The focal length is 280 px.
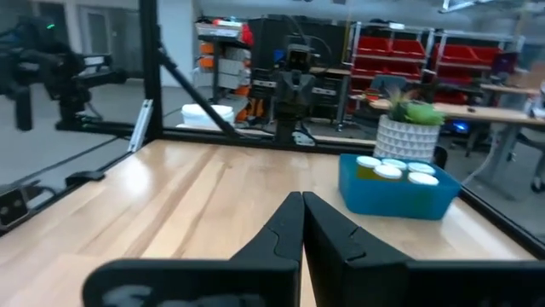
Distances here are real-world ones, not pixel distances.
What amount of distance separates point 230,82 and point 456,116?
2.078 m

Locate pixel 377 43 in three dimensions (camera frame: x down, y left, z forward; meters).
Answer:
(-1.481, -1.384, 3.666)

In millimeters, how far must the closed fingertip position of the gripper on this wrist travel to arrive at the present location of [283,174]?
499

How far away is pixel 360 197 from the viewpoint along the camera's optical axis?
0.452 m

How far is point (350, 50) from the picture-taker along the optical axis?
3679 millimetres

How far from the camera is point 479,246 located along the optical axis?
0.405m

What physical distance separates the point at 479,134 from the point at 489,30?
188.1 centimetres

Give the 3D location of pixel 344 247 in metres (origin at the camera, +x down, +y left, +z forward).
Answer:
(0.021, -0.016, 0.063)

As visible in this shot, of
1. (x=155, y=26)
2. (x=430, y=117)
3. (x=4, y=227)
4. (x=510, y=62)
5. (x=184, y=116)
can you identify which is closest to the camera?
(x=4, y=227)

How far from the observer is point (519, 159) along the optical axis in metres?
3.352

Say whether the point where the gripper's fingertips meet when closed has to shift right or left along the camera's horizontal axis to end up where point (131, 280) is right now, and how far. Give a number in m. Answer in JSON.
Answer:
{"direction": "left", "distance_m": 0.029}

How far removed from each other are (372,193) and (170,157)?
17.90 inches

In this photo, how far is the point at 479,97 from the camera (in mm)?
3515

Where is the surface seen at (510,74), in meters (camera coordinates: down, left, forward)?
(-1.040, -3.067, 3.541)

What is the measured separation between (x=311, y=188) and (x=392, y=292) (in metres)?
0.517

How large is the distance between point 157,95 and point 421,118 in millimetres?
651

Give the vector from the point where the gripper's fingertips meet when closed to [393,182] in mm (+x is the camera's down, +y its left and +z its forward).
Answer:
(26, -181, 331)

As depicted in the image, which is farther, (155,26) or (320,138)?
(320,138)

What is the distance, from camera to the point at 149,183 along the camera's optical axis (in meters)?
0.513

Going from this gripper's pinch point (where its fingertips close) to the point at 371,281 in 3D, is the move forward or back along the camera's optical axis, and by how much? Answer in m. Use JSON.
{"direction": "back", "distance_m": 0.063}

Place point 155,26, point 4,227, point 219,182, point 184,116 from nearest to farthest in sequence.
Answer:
point 4,227 → point 219,182 → point 155,26 → point 184,116

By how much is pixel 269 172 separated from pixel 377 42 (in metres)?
3.694

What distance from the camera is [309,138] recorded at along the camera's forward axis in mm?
788

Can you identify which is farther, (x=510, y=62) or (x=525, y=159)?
(x=510, y=62)

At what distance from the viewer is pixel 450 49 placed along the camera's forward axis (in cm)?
364.8

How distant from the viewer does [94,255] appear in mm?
326
